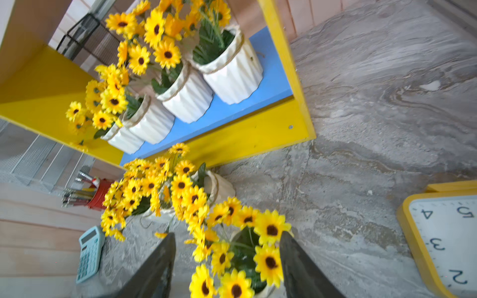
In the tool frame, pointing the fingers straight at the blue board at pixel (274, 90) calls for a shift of 7.0 cm to the right and 4.4 cm up.
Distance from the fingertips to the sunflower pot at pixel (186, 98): 27.1 cm.
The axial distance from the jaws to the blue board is 21.4 cm.
